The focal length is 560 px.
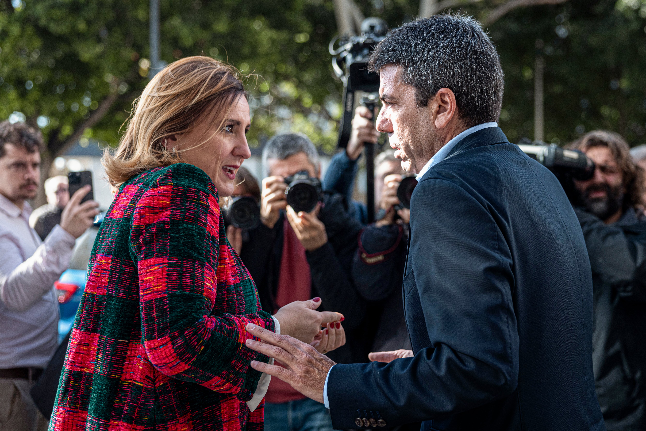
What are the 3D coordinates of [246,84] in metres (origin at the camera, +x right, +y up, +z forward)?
(-0.29, 0.49, 2.10)

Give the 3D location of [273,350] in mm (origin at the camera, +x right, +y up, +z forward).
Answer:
(-132, -363, 1493)

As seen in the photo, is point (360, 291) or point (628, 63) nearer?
point (360, 291)

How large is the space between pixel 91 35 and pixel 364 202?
7569mm

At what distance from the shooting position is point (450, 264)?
1.33 m

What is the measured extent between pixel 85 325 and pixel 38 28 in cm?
1046

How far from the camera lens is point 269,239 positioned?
3.18m

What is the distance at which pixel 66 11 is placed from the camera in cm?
955

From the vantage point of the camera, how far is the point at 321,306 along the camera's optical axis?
10.3 feet

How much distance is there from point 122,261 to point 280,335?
470 millimetres

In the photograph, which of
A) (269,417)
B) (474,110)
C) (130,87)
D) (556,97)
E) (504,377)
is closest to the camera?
(504,377)

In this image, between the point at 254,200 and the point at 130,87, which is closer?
the point at 254,200

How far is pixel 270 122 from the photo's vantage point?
1708 centimetres

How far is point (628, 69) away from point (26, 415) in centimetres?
1407

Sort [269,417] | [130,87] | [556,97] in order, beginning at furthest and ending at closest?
[556,97] > [130,87] > [269,417]

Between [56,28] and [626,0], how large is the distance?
12224mm

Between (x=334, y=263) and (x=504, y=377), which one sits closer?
(x=504, y=377)

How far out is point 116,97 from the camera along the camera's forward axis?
12758 millimetres

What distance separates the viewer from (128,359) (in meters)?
1.49

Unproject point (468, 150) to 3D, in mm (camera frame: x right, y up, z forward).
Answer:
(399, 178, 1525)

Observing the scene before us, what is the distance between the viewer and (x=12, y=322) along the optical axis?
9.64 feet

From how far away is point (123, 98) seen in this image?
42.9 ft

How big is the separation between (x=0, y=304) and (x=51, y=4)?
8.19m
